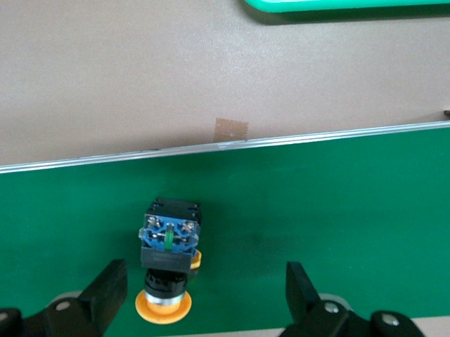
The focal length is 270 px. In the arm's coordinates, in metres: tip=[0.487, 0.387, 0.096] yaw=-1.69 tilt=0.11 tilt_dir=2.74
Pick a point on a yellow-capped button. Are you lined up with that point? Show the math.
Yellow-capped button: pixel (169, 260)
Going straight down, the gripper lands at: (212, 241)
Gap right in the picture ≈ -0.023 m
Gap up in the picture ≈ 0.007 m (measured parallel to the ground, though from here the point appears below the landing spot)
Picture right, in the arm's axes = (cos(yaw), sin(yaw)) = (cos(-1.69), sin(-1.69)) = (-0.119, -0.993)
Picture up, in the arm's axes = (-sin(yaw), cos(yaw)) = (0.993, -0.119)
Move = gap right × picture right + gap up × picture up = -0.023 × (-0.119, -0.993) + 0.007 × (0.993, -0.119) = (0.010, 0.022) m
Goal = tip + move = (0.487, 0.387) + (0.010, 0.022) = (0.497, 0.409) m
Distance to move = √(0.010² + 0.022²) = 0.024 m
Lined up (within 0.02 m)? 0.024 ≥ 0.02, so no
